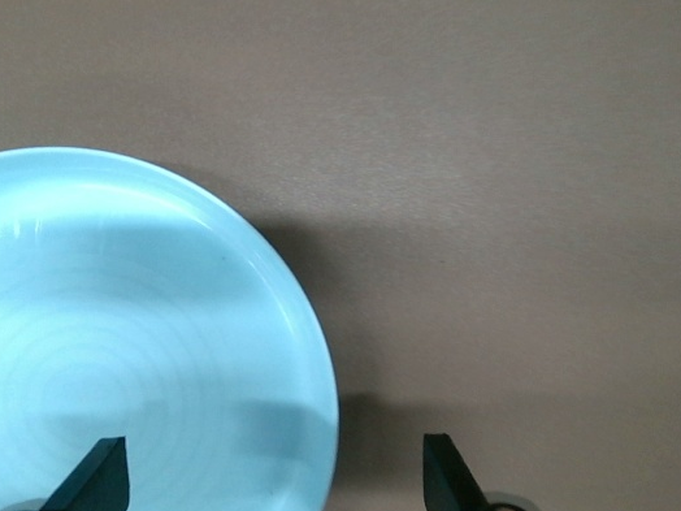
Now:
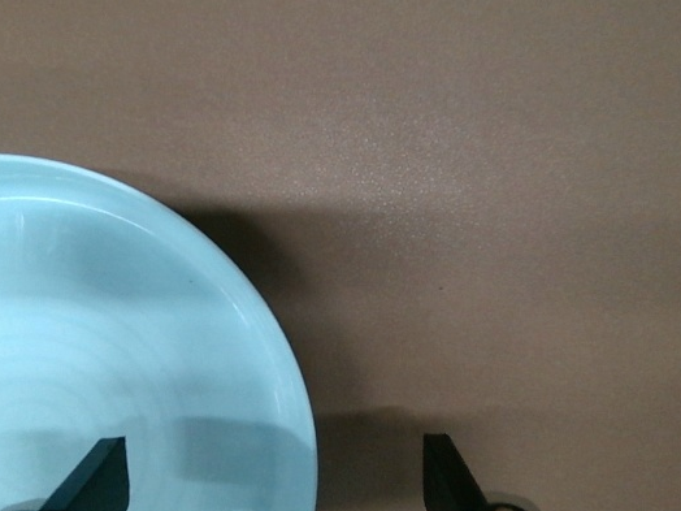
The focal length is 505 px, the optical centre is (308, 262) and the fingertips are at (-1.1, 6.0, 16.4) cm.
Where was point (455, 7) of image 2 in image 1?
[452, 16]
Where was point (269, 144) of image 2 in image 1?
[290, 137]
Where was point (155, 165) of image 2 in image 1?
[191, 156]
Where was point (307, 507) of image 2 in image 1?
[324, 481]
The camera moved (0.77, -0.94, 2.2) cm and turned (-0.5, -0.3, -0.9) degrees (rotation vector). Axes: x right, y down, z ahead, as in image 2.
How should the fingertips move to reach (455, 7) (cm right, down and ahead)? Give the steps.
Same point in image 1: (452, 16)
Lens distortion: small
Without the rotation = (452, 16) rotated by (0.5, 0.3, 0.9) degrees = (459, 12)
Shift in y = 12 - 7 = 5 px, too small to triangulate
Depth: about 15.7 cm
Right of the camera = (x - centre x) * depth / focal length = (455 - 308) * 15.7 / 505 = 4.6 cm
Down from the camera = (y - centre y) * depth / focal length = (7 - 262) * 15.7 / 505 = -7.9 cm
From the fingertips = (right, down, depth) - fingertips = (4.6, -7.9, 15.7) - (-1.1, 6.0, 16.4) = (5.7, -13.9, -0.7) cm
Between the fingers? no
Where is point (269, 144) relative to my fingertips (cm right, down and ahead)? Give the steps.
Same point in image 1: (290, 137)
Lens distortion: small
Without the rotation = (290, 137) rotated by (0.5, 0.3, 0.9) degrees = (295, 132)
Shift in x = 295 - 269 = 26 px
Pixels from centre = 295 - 308 = -13 px
Depth = (focal length * move right - pixels from centre * move ahead) / shift = (505 * 0.77 - (-13) * 2.2) / 26 = (388.85 - (-28.6)) / 26 = 417.45 / 26 = 16.1 cm
Right of the camera = (x - centre x) * depth / focal length = (269 - 308) * 16.1 / 505 = -1.2 cm
Down from the camera = (y - centre y) * depth / focal length = (144 - 262) * 16.1 / 505 = -3.8 cm
From the fingertips = (right, down, depth) - fingertips = (-1.2, -3.8, 16.1) - (-1.1, 6.0, 16.4) = (-0.1, -9.8, -0.3) cm
Between the fingers? no
